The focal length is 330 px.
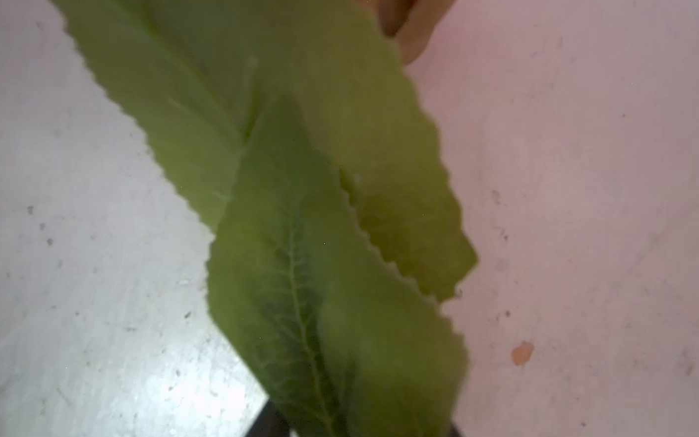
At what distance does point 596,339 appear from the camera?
104 millimetres

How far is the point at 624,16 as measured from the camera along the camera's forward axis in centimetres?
10.1

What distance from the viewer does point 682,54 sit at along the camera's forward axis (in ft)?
0.332

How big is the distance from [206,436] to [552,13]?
0.547 ft

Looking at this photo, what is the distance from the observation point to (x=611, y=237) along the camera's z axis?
0.103 m

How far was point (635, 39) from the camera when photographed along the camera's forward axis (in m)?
0.101

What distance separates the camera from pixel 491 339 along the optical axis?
0.105 meters

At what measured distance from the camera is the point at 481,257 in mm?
105

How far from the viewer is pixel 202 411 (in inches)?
4.28

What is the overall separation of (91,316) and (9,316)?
0.027m

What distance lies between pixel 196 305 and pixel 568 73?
136 millimetres

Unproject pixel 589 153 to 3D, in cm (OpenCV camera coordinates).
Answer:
(7.5, -1.9, 10.3)

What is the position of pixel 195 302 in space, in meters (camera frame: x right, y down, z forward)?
(-0.049, 0.025, 0.107)

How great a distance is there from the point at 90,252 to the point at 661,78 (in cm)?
18.7

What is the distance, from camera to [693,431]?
104mm

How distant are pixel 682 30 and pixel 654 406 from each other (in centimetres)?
11.0

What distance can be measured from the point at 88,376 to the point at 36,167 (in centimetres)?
6.6

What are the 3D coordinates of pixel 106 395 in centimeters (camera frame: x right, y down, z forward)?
(-7.9, 5.4, 10.9)
